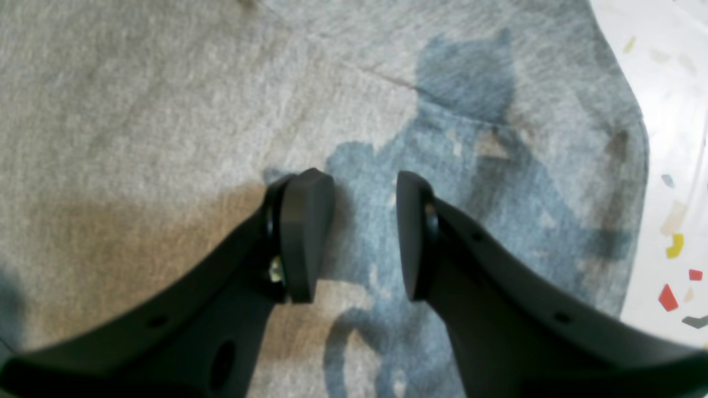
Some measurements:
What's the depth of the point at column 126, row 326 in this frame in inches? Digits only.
2.1
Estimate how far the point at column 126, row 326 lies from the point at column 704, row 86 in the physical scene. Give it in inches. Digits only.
9.4
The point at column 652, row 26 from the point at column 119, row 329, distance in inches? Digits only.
9.3
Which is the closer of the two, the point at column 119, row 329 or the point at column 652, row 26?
point at column 119, row 329
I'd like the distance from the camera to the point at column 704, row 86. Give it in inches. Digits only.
5.6
